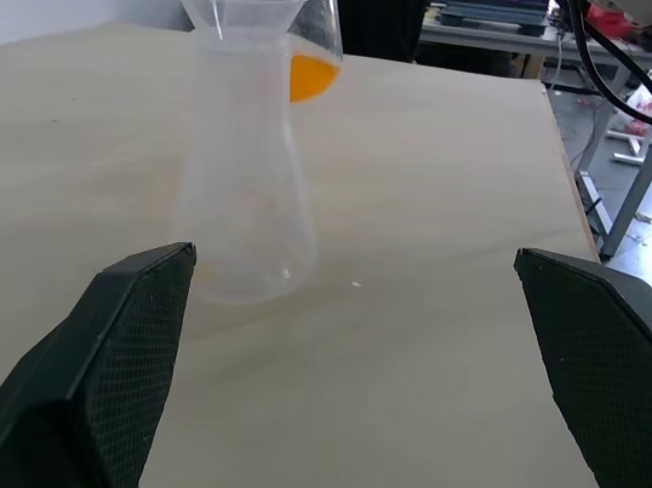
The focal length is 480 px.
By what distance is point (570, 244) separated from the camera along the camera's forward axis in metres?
0.361

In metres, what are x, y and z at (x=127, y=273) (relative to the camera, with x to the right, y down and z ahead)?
(-0.031, 0.005, 0.076)

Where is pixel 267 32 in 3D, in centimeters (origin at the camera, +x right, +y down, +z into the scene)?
(-2.4, -8.6, 19.0)

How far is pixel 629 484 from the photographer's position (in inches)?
2.67

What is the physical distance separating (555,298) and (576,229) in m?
0.332

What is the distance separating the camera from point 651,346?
2.51 inches

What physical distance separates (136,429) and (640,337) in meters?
0.073

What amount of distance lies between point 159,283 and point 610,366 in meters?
0.073

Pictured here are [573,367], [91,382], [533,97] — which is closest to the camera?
[91,382]

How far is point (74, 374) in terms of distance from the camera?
5.8 cm

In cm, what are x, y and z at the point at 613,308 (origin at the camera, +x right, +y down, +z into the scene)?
(4.3, 1.0, 7.1)

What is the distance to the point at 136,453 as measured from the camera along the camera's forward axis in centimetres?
7.2

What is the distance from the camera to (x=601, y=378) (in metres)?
0.073

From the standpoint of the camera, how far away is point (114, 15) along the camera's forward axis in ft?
2.690

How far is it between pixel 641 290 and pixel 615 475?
0.091 feet

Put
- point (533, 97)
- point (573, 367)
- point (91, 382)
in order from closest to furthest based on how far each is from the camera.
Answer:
point (91, 382) < point (573, 367) < point (533, 97)

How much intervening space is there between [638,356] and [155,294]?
7.3 cm

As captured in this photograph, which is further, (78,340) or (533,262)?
(533,262)

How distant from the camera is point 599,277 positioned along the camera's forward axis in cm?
7.6

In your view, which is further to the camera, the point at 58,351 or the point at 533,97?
the point at 533,97

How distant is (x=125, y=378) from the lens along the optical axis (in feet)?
0.222
